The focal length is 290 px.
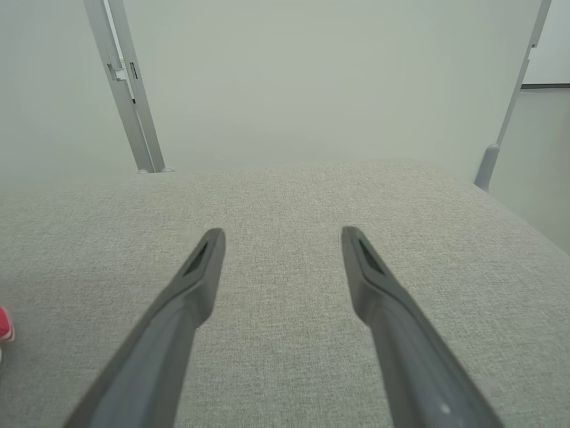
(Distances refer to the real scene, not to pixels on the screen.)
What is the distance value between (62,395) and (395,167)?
46.4 centimetres

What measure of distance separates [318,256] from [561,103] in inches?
141.03

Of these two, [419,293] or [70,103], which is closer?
[419,293]

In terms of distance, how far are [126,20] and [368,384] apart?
783mm

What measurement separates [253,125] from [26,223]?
21.56 inches

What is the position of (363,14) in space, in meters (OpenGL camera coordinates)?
(0.178, 0.451, -0.660)

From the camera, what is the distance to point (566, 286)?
25.5 centimetres

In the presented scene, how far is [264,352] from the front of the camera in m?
0.200

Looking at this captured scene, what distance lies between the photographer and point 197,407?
0.173m

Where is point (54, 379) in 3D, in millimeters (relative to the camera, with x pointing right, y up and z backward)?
(-152, -110, -182)

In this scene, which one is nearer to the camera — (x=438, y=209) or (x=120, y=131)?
(x=438, y=209)

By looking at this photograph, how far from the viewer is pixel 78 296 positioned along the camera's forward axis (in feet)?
0.776

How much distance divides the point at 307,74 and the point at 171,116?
13.95 inches

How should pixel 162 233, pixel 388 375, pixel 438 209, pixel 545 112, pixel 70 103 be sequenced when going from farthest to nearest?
pixel 545 112, pixel 70 103, pixel 438 209, pixel 162 233, pixel 388 375

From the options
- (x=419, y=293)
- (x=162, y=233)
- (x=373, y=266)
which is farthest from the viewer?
(x=162, y=233)

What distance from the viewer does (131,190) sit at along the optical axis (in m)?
0.394

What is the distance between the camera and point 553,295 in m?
0.246

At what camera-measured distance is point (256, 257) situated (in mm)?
275

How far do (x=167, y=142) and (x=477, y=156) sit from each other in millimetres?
900

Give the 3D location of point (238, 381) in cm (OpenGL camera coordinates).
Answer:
(-3.0, -10.7, -18.5)

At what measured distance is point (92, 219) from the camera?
332mm

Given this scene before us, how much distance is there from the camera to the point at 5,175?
2.445ft

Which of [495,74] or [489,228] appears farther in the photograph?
[495,74]
